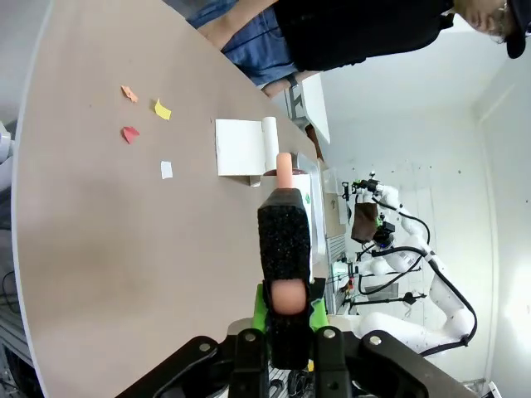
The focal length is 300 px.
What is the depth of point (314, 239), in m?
1.078
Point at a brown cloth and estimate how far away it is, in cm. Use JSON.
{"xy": [366, 211], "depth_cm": 106.5}
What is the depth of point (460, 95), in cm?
319.8
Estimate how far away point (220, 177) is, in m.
0.511
